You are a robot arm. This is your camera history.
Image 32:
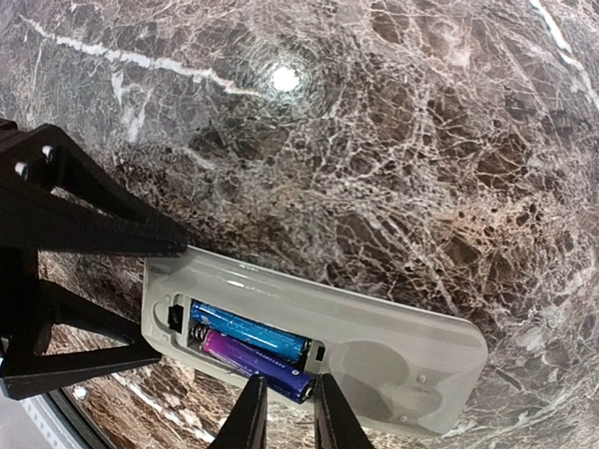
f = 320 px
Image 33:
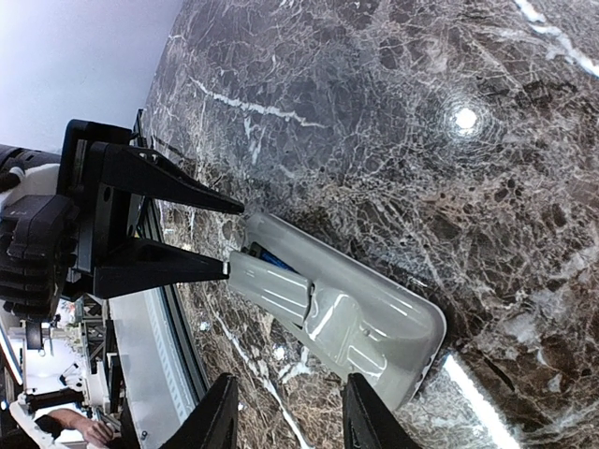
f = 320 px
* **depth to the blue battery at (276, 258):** 16.2 cm
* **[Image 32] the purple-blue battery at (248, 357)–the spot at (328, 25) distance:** 12.5 cm
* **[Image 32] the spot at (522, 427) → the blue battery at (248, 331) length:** 12.8 cm
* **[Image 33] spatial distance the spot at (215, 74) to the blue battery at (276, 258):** 23.3 cm
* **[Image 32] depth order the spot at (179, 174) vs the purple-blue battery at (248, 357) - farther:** the spot at (179, 174)
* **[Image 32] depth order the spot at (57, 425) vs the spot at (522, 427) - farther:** the spot at (57, 425)
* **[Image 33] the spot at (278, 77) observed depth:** 21.0 cm
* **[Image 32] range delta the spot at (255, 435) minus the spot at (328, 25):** -4.5 cm
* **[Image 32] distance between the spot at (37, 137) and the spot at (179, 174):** 6.2 cm
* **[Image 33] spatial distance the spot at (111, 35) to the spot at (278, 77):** 52.7 cm
